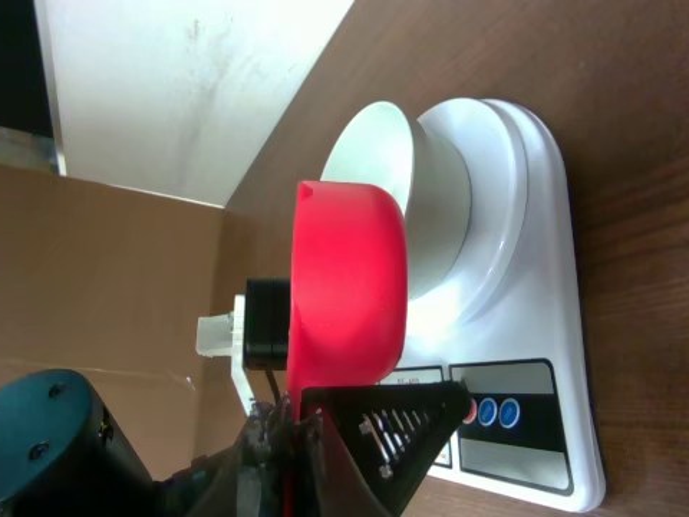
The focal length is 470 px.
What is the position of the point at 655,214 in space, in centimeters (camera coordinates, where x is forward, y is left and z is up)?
(20.7, -12.9, 1.8)

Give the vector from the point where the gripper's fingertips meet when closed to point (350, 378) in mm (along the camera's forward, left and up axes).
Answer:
(17, -11, 6)

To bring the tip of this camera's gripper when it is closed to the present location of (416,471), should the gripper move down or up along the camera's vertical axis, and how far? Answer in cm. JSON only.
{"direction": "down", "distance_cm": 6.5}

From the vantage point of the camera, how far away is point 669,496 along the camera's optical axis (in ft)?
0.60

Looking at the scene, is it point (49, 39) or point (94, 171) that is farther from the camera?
point (94, 171)

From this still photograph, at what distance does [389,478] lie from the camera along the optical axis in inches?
8.48

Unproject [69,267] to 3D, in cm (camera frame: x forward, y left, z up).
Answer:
(91.3, 57.1, -2.0)

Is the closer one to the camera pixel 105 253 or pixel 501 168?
pixel 501 168

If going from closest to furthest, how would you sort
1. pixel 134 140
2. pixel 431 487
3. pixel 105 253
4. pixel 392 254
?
pixel 392 254
pixel 431 487
pixel 134 140
pixel 105 253

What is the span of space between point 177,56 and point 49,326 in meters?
0.58

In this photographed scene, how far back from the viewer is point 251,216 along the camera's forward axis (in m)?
0.84

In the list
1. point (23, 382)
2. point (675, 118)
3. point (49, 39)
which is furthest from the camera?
point (49, 39)

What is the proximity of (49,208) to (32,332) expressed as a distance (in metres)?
0.27

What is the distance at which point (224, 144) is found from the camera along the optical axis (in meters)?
0.87

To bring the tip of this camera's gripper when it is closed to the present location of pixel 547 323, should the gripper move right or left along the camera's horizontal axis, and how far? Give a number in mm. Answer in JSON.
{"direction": "right", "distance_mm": 99}

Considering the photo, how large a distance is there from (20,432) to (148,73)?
0.68m

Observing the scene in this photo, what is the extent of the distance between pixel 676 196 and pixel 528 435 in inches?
4.66

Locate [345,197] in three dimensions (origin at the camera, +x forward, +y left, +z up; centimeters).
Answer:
(11.6, 0.0, 1.5)

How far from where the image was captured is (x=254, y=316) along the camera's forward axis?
225 mm

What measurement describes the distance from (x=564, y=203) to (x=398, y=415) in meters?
0.13

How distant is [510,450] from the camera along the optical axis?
0.23 metres

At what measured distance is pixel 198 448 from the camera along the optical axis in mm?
883

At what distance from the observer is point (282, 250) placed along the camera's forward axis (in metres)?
0.65

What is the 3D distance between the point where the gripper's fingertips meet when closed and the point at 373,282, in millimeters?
36

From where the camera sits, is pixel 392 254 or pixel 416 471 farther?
pixel 416 471

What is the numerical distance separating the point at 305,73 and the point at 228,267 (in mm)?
418

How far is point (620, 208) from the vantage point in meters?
0.22
